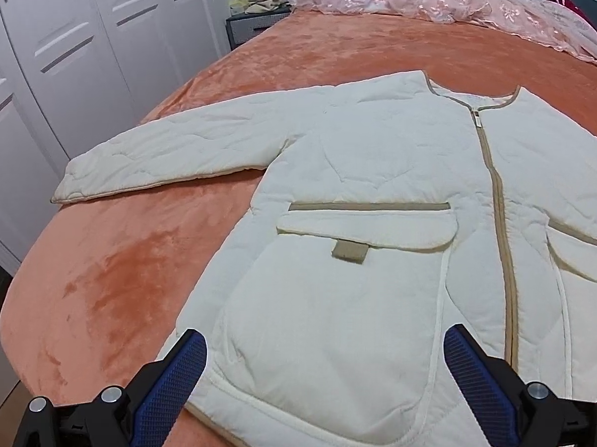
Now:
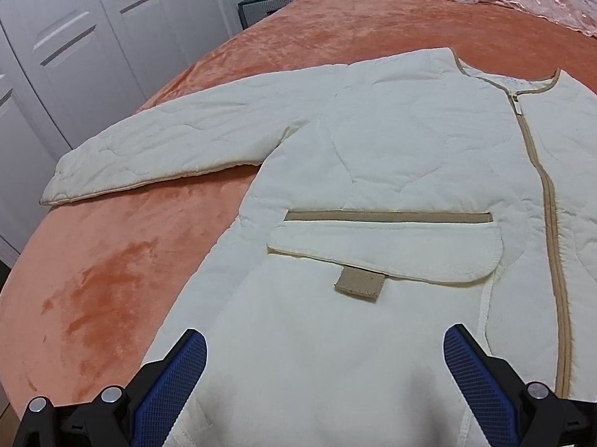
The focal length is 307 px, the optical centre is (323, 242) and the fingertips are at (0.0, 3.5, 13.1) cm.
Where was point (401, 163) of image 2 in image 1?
[380, 166]
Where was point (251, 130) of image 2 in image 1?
[255, 140]
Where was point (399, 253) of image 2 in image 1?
[379, 230]
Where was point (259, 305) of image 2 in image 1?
[274, 269]
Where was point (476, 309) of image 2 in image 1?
[437, 268]
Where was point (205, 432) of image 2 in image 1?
[235, 364]
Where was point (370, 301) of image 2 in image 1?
[358, 263]
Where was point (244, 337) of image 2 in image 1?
[264, 292]
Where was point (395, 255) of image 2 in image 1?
[375, 232]
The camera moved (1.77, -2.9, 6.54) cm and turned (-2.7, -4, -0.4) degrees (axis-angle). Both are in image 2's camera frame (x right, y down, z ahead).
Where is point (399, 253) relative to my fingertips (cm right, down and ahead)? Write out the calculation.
In image 1: (379, 230)
Lens distortion: small
With the camera's turn undone = (379, 230) rotated by (2.7, 4, 0.4) degrees = (402, 216)
Parallax in y = 216 - 253 = -37 px
Pixels from centre = 216 - 242 = -26 px
Depth = (focal length · move down - pixels from centre · move ahead) / parallax = (307 · (-2.9) - (-26) · 6.54) / (-37) = (-890.3 - (-170.04)) / (-37) = -720.26 / (-37) = 19.5 cm
Right of the camera ≈ 5.0 cm
Down from the camera ≈ 0.7 cm
Offset = (right, down, depth) - fingertips = (5.0, 0.7, 19.5) - (0.0, 3.5, 13.1) = (5.0, -2.8, 6.4) cm
Between the fingers? no
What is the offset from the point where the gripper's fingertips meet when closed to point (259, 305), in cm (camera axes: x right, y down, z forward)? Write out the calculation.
In image 1: (274, 269)
Lens distortion: small
With the camera's turn undone = (274, 269) rotated by (2.7, 4, 0.4) degrees = (296, 254)
Parallax in y = 254 - 305 = -51 px
Pixels from centre = 254 - 242 = 12 px
Depth = (focal length · move down - pixels from centre · move ahead) / parallax = (307 · (-2.9) - 12 · 6.54) / (-51) = (-890.3 - 78.48) / (-51) = -968.78 / (-51) = 19.0 cm
Right of the camera = (x - centre x) · depth / focal length = (259 - 323) · 19.0 / 307 = -4.0 cm
Down from the camera = (y - centre y) · depth / focal length = (305 - 242) · 19.0 / 307 = 3.9 cm
Offset = (right, down, depth) - fingertips = (-4.0, 3.9, 19.0) - (0.0, 3.5, 13.1) = (-4.0, 0.4, 5.9) cm
Between the fingers? no
